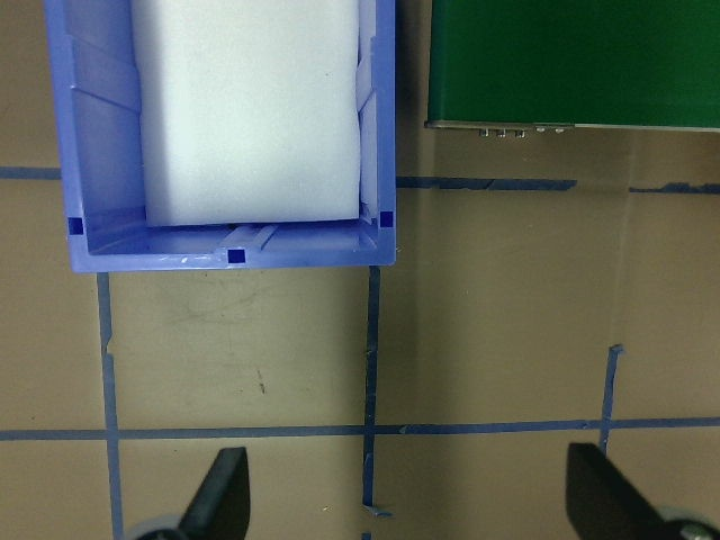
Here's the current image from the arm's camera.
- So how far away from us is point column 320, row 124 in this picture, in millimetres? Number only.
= 423
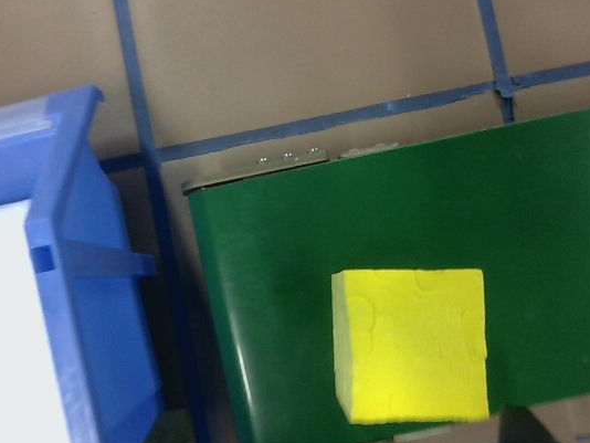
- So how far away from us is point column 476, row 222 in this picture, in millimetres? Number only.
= 269
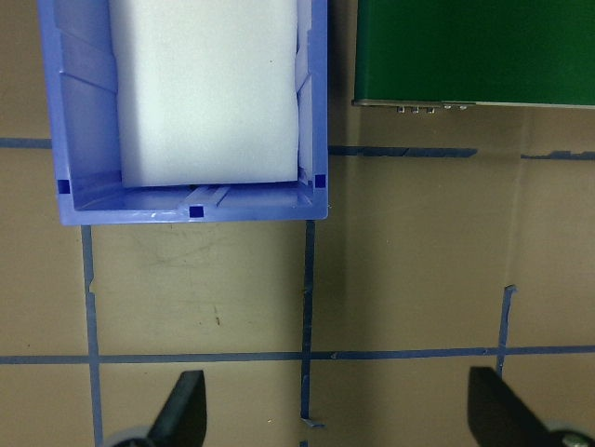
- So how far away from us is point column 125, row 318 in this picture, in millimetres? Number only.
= 489
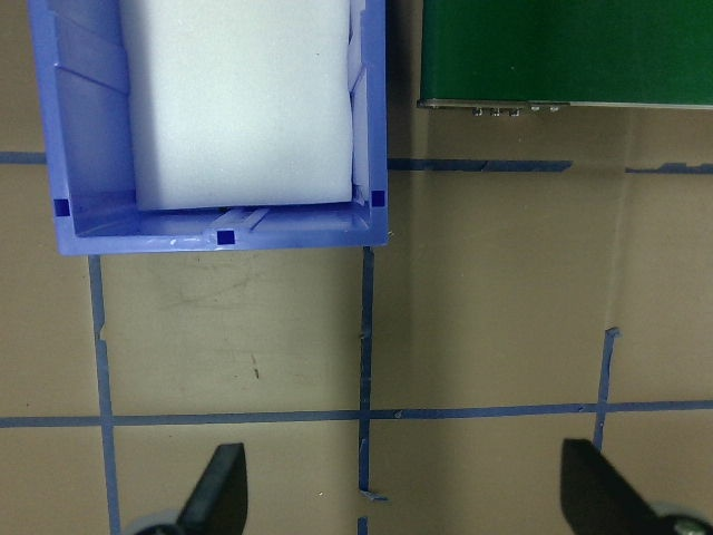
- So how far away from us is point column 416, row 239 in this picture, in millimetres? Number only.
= 475
